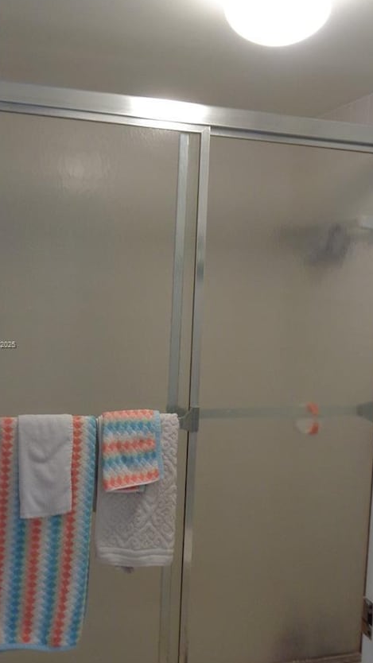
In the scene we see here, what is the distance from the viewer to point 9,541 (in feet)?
5.21

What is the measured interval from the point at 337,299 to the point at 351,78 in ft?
2.98

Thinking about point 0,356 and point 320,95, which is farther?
point 320,95

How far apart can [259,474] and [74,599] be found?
0.74 m

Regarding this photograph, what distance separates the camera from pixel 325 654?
218 centimetres

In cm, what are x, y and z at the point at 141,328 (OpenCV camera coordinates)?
(-14, -1, 186)

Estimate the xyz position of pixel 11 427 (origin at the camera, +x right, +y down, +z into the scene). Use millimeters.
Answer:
(-462, 253, 1568)

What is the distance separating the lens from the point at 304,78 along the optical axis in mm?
2395

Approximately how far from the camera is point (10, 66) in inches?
93.0

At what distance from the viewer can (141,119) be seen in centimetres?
178

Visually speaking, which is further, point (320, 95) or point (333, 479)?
point (320, 95)

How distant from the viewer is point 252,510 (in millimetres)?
2056

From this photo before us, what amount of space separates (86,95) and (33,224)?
393 millimetres

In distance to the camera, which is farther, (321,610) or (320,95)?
(320,95)

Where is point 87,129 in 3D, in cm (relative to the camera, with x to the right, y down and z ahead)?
(-29, -58, 174)

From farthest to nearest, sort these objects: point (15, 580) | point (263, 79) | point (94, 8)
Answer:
point (263, 79)
point (94, 8)
point (15, 580)

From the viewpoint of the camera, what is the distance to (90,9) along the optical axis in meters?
1.88

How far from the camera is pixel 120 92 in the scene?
258 cm

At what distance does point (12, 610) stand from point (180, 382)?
806 millimetres

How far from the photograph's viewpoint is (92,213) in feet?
5.82

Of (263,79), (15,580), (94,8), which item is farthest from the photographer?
(263,79)

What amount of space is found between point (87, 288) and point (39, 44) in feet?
3.34

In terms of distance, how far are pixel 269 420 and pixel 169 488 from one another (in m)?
0.47
